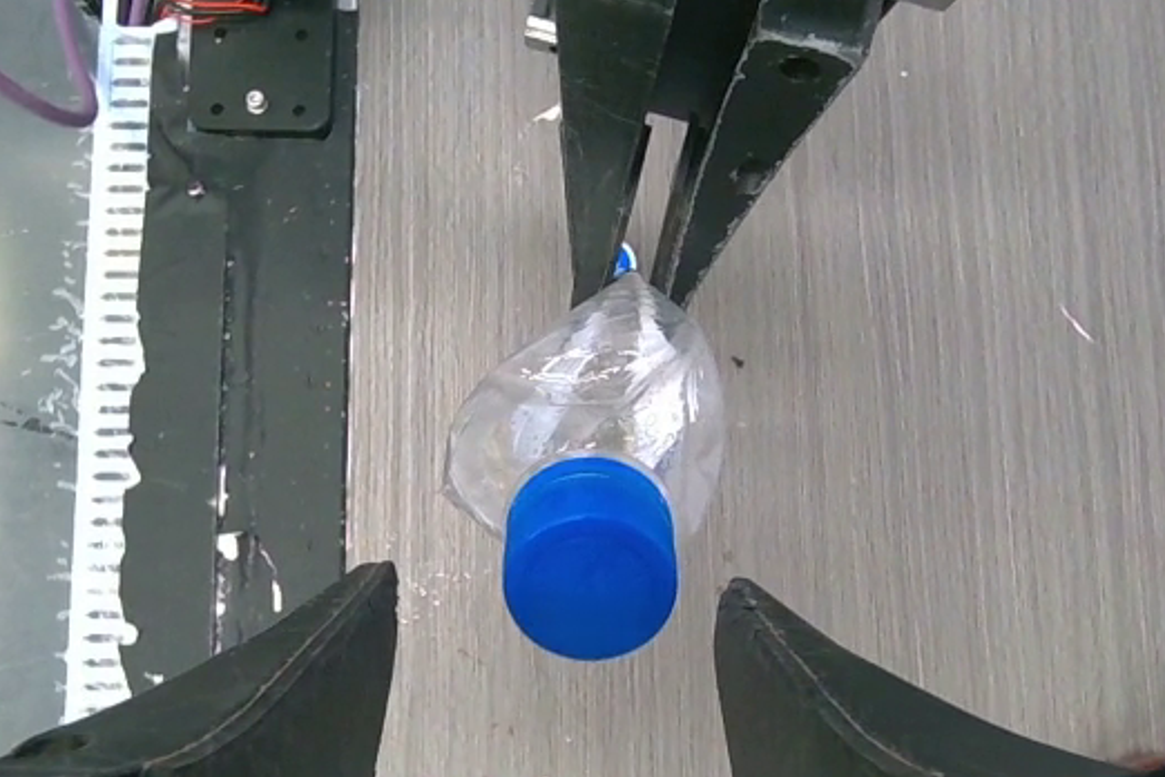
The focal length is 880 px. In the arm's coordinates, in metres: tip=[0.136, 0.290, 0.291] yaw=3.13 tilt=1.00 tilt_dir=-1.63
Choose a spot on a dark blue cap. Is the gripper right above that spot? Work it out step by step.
Dark blue cap: at (590, 557)
Spot straight below the gripper: (551, 589)
Gap right in the image ≈ 0.005 m
Gap up in the image ≈ 0.005 m
Image right, in the arm's axes = (cos(yaw), sin(yaw)) = (cos(3.13), sin(3.13)) = (-1.000, 0.012)
Image up, in the arm's axes = (-sin(yaw), cos(yaw)) = (-0.012, -1.000)
Move = gap right * image right + gap up * image up = 0.005 * (-1.000, 0.012) + 0.005 * (-0.012, -1.000) = (-0.005, -0.005) m
Goal = tip + move = (0.136, 0.290) + (-0.005, -0.005) = (0.131, 0.285) m
Distance to move = sqrt((-0.005)^2 + (-0.005)^2) = 0.007 m
Lined up (within 0.02 m)? 0.007 < 0.02, so yes
